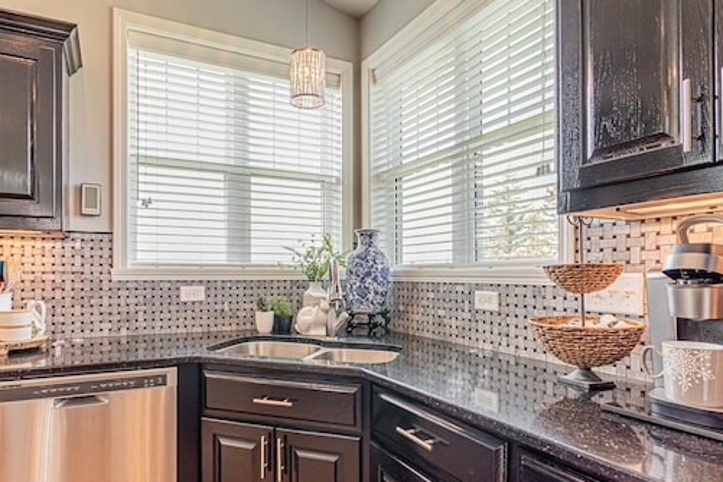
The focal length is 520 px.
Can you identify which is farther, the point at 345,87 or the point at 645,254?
the point at 345,87

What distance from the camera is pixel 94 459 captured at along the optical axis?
1742mm

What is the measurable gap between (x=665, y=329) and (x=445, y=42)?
1.65 m

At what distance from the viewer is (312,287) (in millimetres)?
2658

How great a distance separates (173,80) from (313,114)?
2.61 feet

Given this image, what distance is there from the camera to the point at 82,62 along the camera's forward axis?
237 centimetres

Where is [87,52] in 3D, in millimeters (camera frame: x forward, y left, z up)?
(2379, 1298, 890)

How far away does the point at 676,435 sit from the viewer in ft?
3.53

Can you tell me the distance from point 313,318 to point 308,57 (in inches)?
47.6

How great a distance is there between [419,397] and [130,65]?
2.12 metres

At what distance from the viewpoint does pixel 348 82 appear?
3070 mm

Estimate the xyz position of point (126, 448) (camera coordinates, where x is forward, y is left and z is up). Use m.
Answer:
(1.80, 0.84, -0.74)

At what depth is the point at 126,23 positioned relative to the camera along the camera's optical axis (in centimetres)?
246

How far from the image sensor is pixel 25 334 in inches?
75.9

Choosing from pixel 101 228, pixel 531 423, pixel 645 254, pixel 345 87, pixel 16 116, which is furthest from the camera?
pixel 345 87

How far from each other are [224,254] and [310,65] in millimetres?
1093

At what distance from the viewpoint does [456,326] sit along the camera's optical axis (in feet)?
7.60

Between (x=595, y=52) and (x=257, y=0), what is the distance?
6.71 feet

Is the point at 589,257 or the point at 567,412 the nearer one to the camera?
the point at 567,412

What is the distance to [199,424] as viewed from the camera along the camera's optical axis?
194 centimetres

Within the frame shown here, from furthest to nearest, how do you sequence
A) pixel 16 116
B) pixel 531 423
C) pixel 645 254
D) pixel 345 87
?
pixel 345 87 → pixel 16 116 → pixel 645 254 → pixel 531 423

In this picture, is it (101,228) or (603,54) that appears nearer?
(603,54)

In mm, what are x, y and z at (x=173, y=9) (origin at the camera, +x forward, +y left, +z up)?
(2597, 958, 1179)
